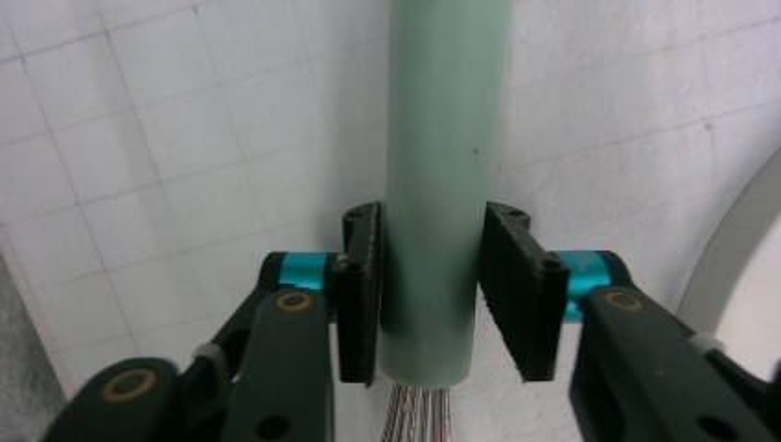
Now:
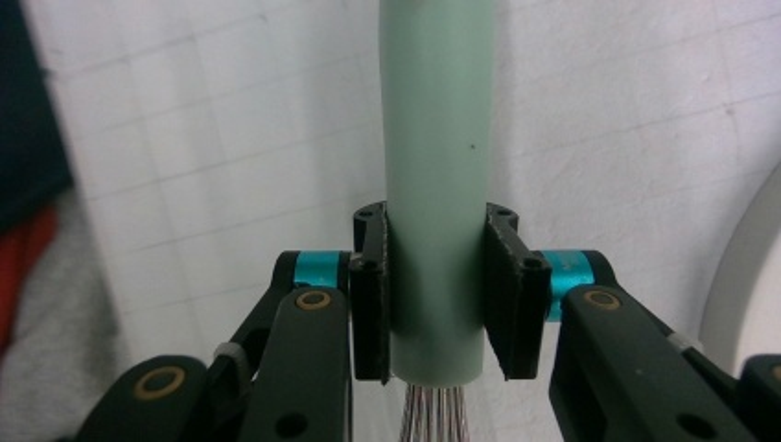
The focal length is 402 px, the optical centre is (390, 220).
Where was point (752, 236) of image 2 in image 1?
[723, 256]
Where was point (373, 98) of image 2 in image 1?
[329, 108]
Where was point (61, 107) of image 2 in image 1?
out of view
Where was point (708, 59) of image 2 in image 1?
[690, 69]
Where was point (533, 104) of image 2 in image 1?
[507, 116]
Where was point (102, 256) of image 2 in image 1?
[18, 291]
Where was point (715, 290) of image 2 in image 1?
[685, 307]
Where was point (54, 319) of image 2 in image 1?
out of view
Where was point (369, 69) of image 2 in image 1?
[324, 74]
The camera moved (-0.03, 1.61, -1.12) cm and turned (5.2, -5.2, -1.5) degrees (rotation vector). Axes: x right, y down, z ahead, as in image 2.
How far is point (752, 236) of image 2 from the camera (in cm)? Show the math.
Match in image 1: (723, 256)
Lens distortion: small
Without the rotation = (723, 256) rotated by (-5.2, 5.2, 1.5) degrees = (794, 308)
Parallax in y = 308 - 236 = 72 px
Pixels from centre = 308 - 220 = 88 px
Depth = (focal length * move down - pixels from centre * move ahead) / parallax = (402 * 1.61 - 88 * (-1.12)) / 72 = (647.22 - (-98.56)) / 72 = 745.78 / 72 = 10.4 cm
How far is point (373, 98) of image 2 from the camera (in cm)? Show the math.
Match in image 1: (329, 108)
Lens distortion: small
Without the rotation = (329, 108) rotated by (-5.2, 5.2, 1.5) degrees = (369, 146)
Parallax in y = 146 - 98 = 48 px
Pixels from centre = 146 - 220 = -74 px
Depth = (focal length * move down - pixels from centre * move ahead) / parallax = (402 * 1.61 - (-74) * (-1.12)) / 48 = (647.22 - 82.88) / 48 = 564.34 / 48 = 11.8 cm
